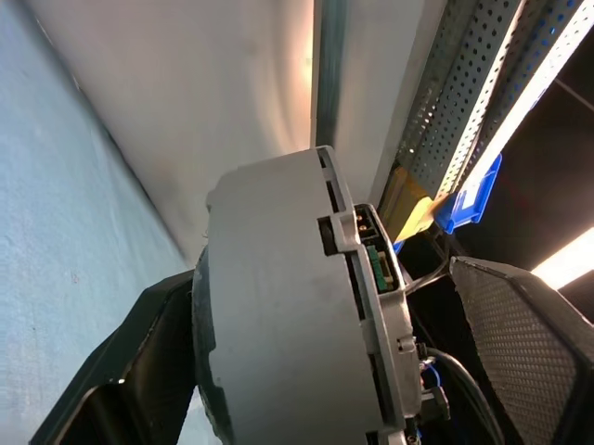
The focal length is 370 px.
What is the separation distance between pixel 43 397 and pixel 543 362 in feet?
0.73

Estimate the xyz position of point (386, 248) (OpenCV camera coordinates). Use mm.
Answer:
(21, 5, 87)

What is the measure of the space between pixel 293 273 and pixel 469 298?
0.05 metres

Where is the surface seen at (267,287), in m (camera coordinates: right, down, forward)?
(-0.006, 0.012, 0.073)

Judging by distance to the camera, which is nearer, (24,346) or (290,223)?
(290,223)

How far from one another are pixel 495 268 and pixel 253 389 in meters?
0.06

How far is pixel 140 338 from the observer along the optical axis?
6.8 centimetres

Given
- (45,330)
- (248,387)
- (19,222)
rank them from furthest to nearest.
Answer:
(19,222), (45,330), (248,387)

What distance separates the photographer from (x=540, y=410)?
0.07 meters

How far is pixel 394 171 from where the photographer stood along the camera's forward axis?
854 millimetres

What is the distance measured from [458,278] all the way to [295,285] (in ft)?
0.16

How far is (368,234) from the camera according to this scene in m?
0.09

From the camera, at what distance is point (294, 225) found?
0.262 ft

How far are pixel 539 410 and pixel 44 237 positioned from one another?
294mm

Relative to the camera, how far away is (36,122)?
1.091 ft

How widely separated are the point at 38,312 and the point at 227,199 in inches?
7.38

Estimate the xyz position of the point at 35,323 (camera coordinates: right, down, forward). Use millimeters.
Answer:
(-146, 54, 203)

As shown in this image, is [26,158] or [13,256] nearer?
[13,256]

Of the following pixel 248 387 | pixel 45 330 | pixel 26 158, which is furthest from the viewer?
pixel 26 158

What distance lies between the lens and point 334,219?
3.08 inches

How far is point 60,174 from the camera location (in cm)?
33.9

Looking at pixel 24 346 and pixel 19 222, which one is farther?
pixel 19 222

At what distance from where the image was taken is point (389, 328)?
0.212 ft
